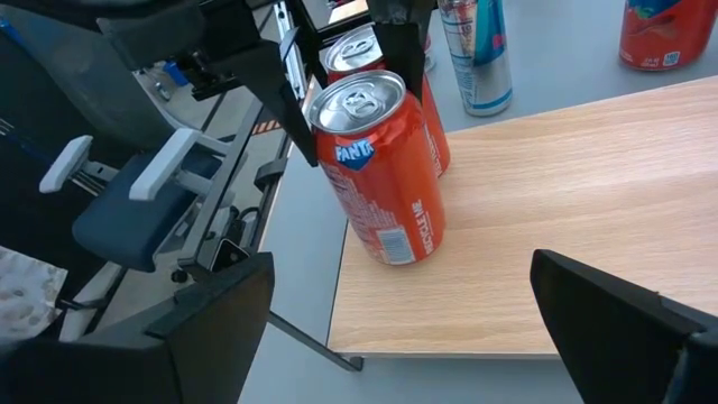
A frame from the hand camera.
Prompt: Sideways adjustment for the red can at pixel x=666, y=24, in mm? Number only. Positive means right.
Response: 246

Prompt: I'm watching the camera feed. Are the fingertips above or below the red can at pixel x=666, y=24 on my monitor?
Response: below

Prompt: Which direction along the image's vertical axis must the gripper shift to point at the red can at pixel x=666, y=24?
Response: up

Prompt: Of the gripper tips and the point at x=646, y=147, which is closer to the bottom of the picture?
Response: the gripper tips

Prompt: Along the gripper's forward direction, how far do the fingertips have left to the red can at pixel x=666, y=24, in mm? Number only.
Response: 240

